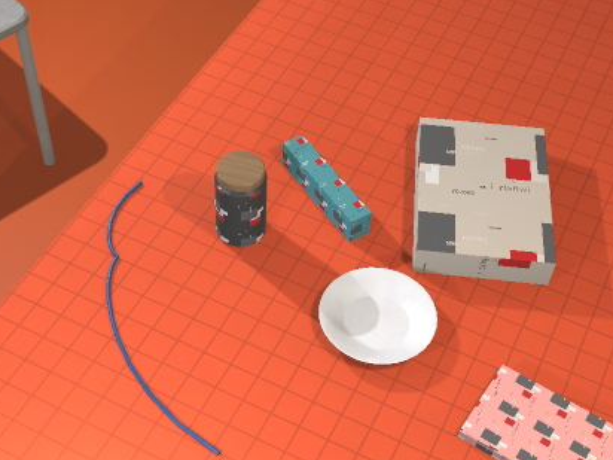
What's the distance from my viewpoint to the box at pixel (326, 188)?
150 cm
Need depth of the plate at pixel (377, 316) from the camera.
141 cm
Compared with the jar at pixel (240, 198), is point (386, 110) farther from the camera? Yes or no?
yes
